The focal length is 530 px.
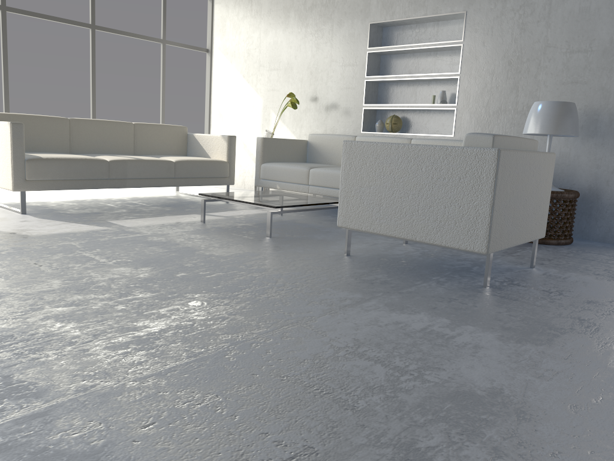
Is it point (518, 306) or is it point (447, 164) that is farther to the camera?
point (447, 164)

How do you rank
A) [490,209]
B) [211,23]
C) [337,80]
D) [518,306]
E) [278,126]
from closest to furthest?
[518,306] < [490,209] < [337,80] < [278,126] < [211,23]

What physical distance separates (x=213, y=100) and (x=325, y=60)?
1747 millimetres

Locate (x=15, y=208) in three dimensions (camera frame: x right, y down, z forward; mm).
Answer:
(-1977, -148, 3604)

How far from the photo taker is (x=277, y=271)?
2.38m

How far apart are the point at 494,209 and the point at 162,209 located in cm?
265

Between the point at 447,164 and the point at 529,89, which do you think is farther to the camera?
the point at 529,89

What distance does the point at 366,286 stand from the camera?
2210 mm

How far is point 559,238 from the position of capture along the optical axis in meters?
3.50

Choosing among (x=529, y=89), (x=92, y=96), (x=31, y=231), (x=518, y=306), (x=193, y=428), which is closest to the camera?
(x=193, y=428)

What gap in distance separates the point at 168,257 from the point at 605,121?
3069 mm

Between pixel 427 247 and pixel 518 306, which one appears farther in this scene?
pixel 427 247

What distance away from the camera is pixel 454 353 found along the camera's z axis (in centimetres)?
153

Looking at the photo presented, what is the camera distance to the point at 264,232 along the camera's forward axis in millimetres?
3352

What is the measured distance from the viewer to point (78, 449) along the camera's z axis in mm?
971

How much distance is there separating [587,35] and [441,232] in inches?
92.4

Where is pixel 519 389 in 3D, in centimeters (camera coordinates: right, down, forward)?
(53, 40, 132)

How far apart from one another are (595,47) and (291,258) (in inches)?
106

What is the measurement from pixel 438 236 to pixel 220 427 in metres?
1.53

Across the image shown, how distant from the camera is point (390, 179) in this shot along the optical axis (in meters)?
2.49

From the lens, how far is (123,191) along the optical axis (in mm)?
5110

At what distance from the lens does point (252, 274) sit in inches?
90.5

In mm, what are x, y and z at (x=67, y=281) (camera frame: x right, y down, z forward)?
(-910, 195, 2021)
